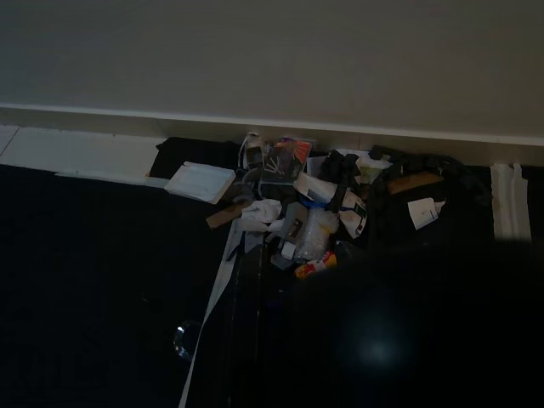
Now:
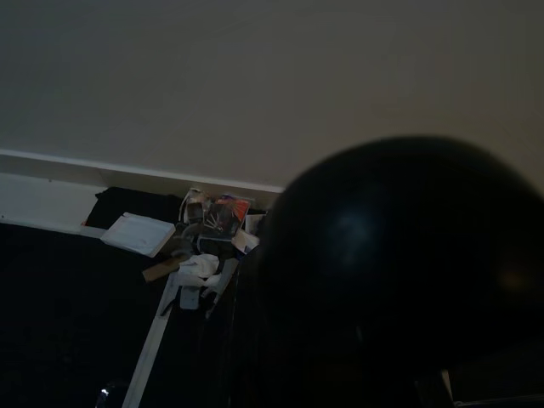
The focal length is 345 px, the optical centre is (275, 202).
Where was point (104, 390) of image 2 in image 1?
[180, 328]
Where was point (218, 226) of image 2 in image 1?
[279, 170]
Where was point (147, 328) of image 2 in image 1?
[215, 273]
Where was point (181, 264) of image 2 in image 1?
[243, 210]
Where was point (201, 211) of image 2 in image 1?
[260, 155]
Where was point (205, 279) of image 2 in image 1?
[268, 224]
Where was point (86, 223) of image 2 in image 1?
[150, 174]
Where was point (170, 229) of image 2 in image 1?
[230, 175]
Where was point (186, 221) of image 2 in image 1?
[246, 166]
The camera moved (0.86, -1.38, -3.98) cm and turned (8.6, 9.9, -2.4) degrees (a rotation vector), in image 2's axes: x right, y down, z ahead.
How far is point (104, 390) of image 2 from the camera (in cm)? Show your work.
Match in image 1: (180, 328)
Lens distortion: small
Without the rotation = (180, 328) rotated by (-8.6, -9.9, 2.4) degrees = (95, 396)
Disparity in x = 95 - 104 = -9 px, too small to triangulate
Depth by eye ≈ 60.6 cm
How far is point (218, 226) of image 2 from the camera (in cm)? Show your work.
Match in image 1: (279, 170)
Lens distortion: small
Without the rotation = (279, 170) rotated by (-8.6, -9.9, 2.4) degrees = (219, 221)
Disparity in y = 221 - 226 = -5 px, too small to triangulate
Depth by eye ≈ 73.9 cm
